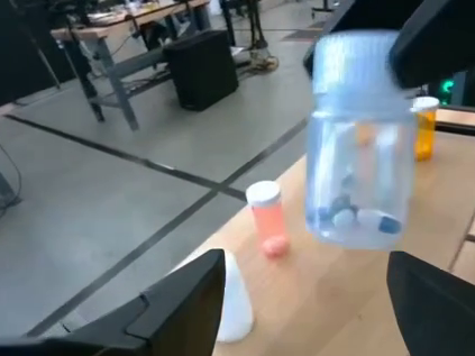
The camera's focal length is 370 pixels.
In a mirror-image copy of the picture, is the orange vial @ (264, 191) farther left than the bottle @ (362, 127)?

no

Name the side of the orange vial where the bottle @ (362, 127) isn't, left or right.

left

Reading the photo as a north-up map, which of the orange vial or the bottle @ (362, 127) would you reach first when walking in from its northern edge?

the bottle

